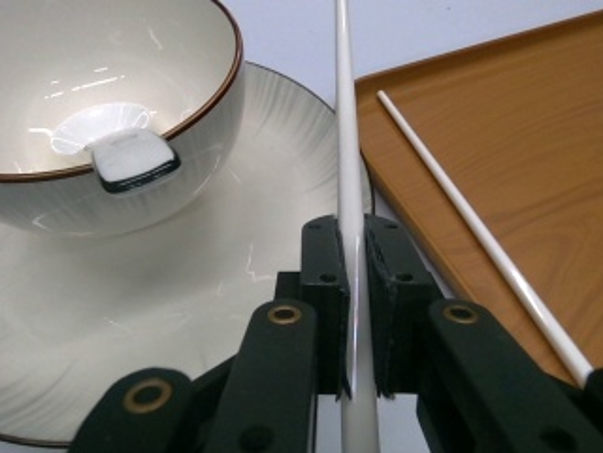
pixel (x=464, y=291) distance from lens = 16 cm
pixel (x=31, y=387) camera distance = 13 cm
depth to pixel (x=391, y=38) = 28 cm
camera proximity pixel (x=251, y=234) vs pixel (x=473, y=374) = pixel (x=473, y=374)
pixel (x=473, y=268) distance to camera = 17 cm
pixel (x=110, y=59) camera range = 18 cm
